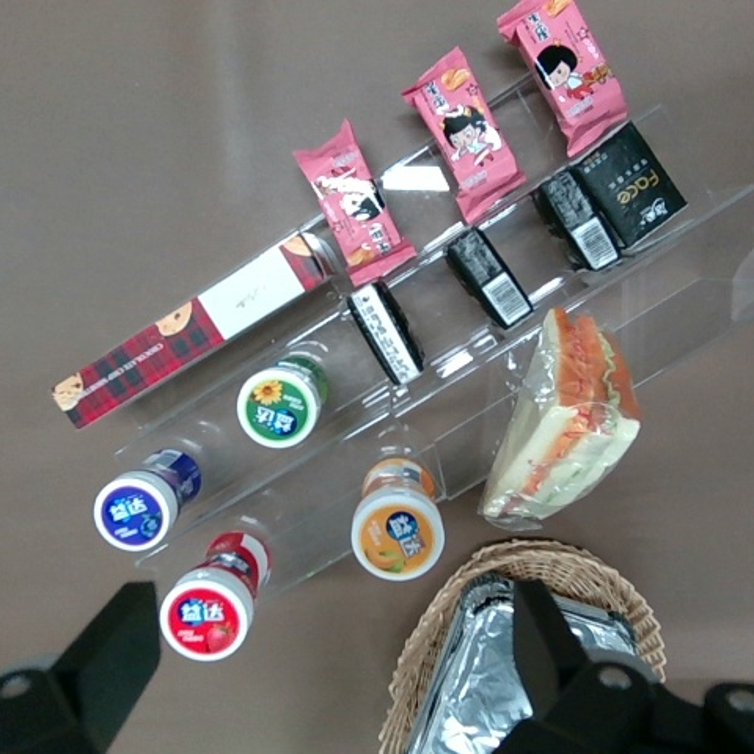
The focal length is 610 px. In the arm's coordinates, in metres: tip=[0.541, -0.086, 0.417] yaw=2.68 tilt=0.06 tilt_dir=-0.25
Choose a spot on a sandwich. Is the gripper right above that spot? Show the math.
Sandwich: at (561, 421)
Going straight down, the gripper lands at: (394, 386)
Gap right in the picture ≈ 0.096 m
Gap up in the picture ≈ 0.002 m
Picture right, in the arm's axes = (cos(yaw), sin(yaw)) = (cos(2.68), sin(2.68)) = (-0.895, 0.445)
Picture up, in the arm's axes = (-sin(yaw), cos(yaw)) = (-0.445, -0.895)
Move = gap right × picture right + gap up × picture up = 0.096 × (-0.895, 0.445) + 0.002 × (-0.445, -0.895) = (-0.087, 0.041) m
New position = tip + move = (0.541, -0.086) + (-0.087, 0.041) = (0.454, -0.045) m
Distance to move = √((-0.087)² + 0.041²) = 0.096 m
Lined up (within 0.02 m)? 0.096 ≥ 0.02, so no
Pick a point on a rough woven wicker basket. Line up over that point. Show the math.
Rough woven wicker basket: at (498, 583)
Going straight down, the gripper lands at: (394, 386)
Gap right in the picture ≈ 0.086 m
Gap up in the picture ≈ -0.182 m
Picture right, in the arm's axes = (cos(yaw), sin(yaw)) = (cos(2.68), sin(2.68)) = (-0.895, 0.445)
Picture up, in the arm's axes = (-sin(yaw), cos(yaw)) = (-0.445, -0.895)
Move = gap right × picture right + gap up × picture up = 0.086 × (-0.895, 0.445) + (-0.182) × (-0.445, -0.895) = (0.004, 0.201) m
New position = tip + move = (0.541, -0.086) + (0.004, 0.201) = (0.545, 0.115) m
Distance to move = √(0.004² + 0.201²) = 0.201 m
Lined up before the move (within 0.02 m)? 0.201 ≥ 0.02, so no
